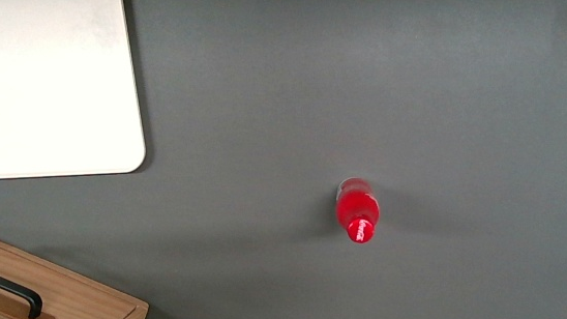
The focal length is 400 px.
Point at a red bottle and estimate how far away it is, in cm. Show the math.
Pixel: (357, 212)
Endpoints: (335, 210), (379, 210)
Span in pixels = 379 - 335 = 44 px
Real span ≈ 5.2 cm
Depth = focal length · real span / span in pixels = 400 · 5.2 / 44 = 47.3 cm
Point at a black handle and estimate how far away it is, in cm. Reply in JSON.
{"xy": [36, 299], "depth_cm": 51.0}
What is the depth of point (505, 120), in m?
0.559
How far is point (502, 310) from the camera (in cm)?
62.8
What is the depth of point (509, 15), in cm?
52.7
